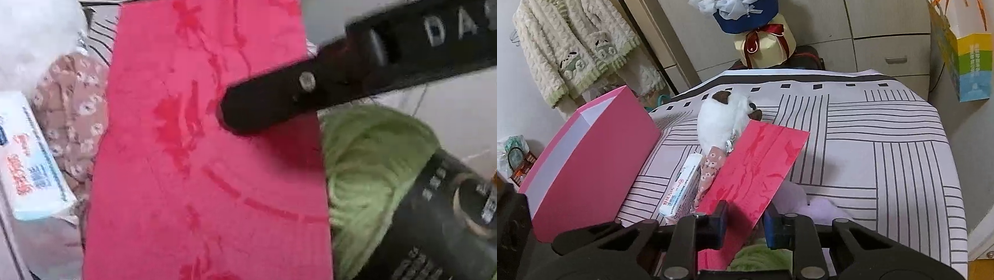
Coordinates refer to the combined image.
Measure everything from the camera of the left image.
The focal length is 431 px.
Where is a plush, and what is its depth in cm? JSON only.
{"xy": [18, 26], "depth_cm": 17.9}
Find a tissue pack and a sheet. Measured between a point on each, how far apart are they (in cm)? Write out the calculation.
Tissue pack: pixel (29, 165), depth ~ 14.7 cm
Sheet: pixel (196, 206), depth ~ 15.0 cm
Gap in the image plane ~ 6.2 cm
Depth gap = 15.0 - 14.7 = 0.3 cm
Distance = sqrt(gap in the image plane**2 + depth gap**2) = sqrt(6.2**2 + 0.3**2) = 6.2 cm
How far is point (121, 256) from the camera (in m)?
0.15
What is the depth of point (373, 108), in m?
0.16
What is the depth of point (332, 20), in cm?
65.2
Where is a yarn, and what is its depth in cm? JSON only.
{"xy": [368, 153], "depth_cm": 14.7}
